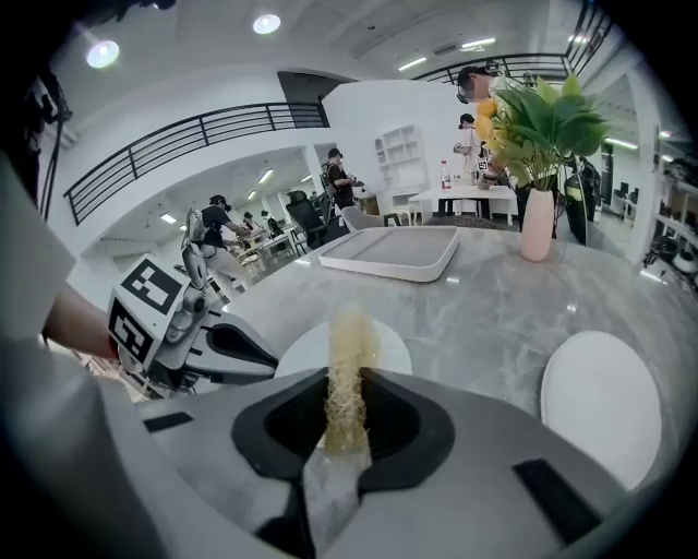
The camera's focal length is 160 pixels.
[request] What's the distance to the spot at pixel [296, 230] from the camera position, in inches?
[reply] 101.2 in or so.
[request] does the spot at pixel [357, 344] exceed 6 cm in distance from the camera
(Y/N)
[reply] Y
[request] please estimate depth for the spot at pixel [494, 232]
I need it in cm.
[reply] I'd say 33.7 cm.
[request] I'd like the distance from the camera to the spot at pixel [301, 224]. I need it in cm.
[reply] Looks like 200.3 cm.
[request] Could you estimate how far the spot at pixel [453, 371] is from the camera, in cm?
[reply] Close to 13.2 cm.
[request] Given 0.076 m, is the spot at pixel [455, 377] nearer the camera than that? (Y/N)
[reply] N
